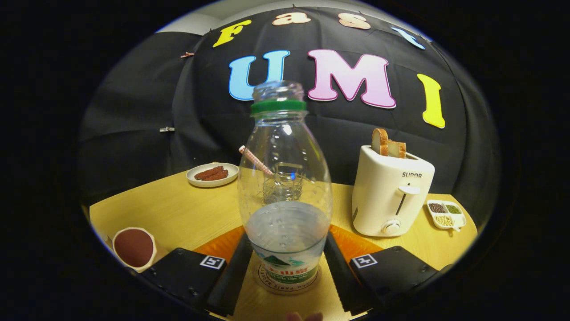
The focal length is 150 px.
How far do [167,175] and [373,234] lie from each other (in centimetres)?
110.5

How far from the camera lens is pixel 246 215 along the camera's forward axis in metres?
0.08

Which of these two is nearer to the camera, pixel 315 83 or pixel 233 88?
pixel 315 83

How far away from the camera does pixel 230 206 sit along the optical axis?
1.033ft

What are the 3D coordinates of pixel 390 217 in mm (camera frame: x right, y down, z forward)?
(153, 88, 169)

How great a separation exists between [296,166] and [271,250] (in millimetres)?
62

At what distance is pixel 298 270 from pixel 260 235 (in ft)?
0.17

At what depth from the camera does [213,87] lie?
24.21 inches

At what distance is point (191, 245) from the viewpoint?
16.8 cm

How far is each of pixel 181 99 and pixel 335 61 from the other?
3.108ft

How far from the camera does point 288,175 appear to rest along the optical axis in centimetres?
7.3

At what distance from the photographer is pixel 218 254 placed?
79 mm

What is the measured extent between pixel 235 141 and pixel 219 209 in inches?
17.87

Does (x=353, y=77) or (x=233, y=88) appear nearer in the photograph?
(x=353, y=77)

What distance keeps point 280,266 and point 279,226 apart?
45 millimetres

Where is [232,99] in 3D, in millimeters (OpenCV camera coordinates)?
(-276, -372, 598)

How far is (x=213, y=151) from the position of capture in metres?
0.74

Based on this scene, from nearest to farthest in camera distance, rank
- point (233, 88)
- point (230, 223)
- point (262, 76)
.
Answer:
point (230, 223) < point (262, 76) < point (233, 88)

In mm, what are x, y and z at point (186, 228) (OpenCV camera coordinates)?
(-202, 141, 209)

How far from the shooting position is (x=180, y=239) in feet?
0.57

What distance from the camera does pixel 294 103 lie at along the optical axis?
0.07 m

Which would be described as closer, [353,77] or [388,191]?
[388,191]

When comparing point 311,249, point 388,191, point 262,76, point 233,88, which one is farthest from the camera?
point 233,88
